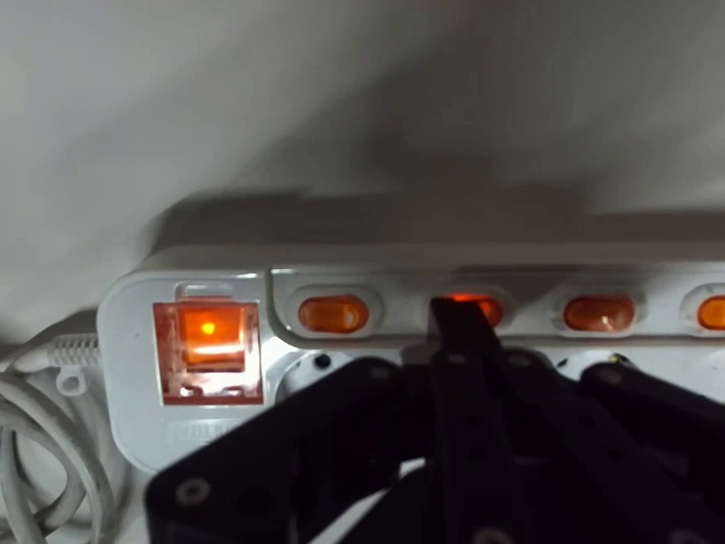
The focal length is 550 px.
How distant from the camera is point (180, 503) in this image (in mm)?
82

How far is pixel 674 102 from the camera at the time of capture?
19.4 centimetres

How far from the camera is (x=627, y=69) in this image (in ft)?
0.625

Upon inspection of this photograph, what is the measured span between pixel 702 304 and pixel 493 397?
97 millimetres

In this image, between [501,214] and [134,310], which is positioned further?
[501,214]

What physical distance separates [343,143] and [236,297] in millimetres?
67

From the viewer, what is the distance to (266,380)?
180 millimetres

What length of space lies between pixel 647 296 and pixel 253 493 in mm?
141

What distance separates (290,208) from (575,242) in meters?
0.106

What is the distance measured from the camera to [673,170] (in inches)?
7.87

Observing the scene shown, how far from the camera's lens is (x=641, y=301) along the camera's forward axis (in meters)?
0.175

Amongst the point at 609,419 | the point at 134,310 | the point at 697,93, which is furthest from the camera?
the point at 697,93

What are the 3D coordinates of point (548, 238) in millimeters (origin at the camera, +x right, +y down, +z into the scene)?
(69, -12, 207)

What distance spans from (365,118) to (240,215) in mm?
58

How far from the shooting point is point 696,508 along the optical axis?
0.075 m

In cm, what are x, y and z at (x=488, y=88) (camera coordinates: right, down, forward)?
(4.3, -6.3, 19.2)

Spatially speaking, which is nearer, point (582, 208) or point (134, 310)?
point (134, 310)

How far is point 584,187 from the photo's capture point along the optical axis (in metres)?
0.201

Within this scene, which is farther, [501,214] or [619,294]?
[501,214]

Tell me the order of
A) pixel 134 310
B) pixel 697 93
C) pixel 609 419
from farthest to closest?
pixel 697 93 → pixel 134 310 → pixel 609 419

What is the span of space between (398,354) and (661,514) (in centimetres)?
10.8

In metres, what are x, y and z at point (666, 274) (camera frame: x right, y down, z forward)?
(0.094, 0.001, 0.172)

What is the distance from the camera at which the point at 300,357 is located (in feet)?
0.588
